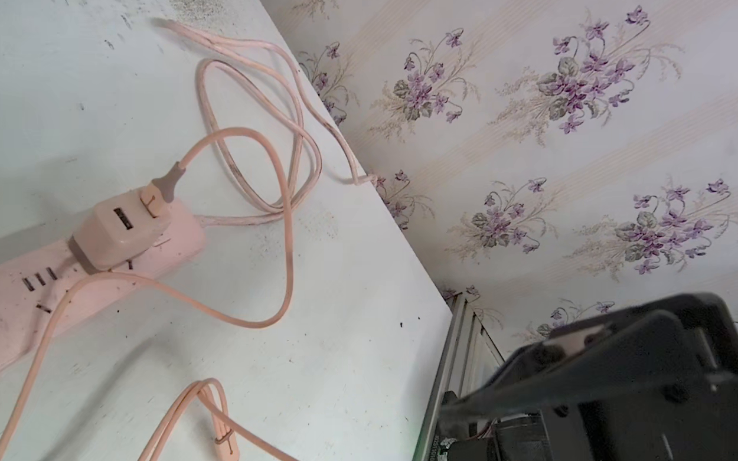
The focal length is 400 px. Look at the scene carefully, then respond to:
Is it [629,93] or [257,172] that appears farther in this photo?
[629,93]

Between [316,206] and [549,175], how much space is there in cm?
36.4

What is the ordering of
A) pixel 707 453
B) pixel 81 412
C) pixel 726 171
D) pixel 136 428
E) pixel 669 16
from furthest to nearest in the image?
1. pixel 726 171
2. pixel 669 16
3. pixel 136 428
4. pixel 81 412
5. pixel 707 453

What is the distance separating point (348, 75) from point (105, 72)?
406mm

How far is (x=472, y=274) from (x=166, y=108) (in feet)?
1.808

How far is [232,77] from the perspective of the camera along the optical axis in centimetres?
45.3

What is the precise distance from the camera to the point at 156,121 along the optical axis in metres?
0.338

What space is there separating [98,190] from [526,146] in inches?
22.12

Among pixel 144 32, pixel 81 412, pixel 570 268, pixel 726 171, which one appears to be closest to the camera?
pixel 81 412

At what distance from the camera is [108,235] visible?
7.59 inches

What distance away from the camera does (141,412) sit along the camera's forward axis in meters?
0.230

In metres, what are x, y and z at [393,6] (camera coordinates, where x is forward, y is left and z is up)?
(0.613, -0.029, 0.298)

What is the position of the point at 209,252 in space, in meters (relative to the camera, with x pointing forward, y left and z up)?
(0.326, 0.138, -0.018)

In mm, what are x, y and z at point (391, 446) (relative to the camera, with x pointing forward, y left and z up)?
(413, -23, -217)

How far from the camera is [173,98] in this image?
36.6cm

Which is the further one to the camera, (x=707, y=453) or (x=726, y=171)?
(x=726, y=171)

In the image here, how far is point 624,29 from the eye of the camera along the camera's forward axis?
1.818 feet

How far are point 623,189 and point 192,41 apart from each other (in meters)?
0.589

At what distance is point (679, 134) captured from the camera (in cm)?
57.7

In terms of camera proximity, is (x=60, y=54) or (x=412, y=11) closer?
(x=60, y=54)

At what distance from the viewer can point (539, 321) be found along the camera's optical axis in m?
0.726

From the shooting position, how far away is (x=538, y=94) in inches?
23.78

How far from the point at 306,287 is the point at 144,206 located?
0.215 metres
